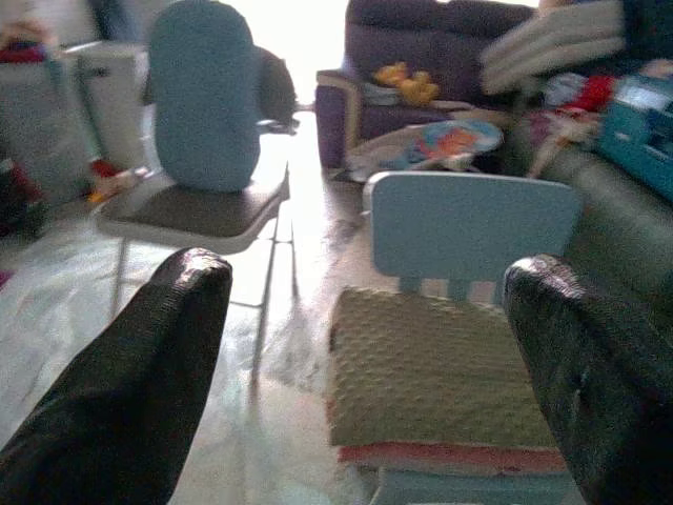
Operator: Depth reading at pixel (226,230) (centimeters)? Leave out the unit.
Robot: 91.0
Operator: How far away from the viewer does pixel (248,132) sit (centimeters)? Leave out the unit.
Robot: 98.1
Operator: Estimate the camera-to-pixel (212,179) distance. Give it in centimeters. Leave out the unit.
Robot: 101.7
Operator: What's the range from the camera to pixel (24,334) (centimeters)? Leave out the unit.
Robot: 111.2
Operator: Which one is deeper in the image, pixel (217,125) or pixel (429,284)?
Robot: pixel (217,125)
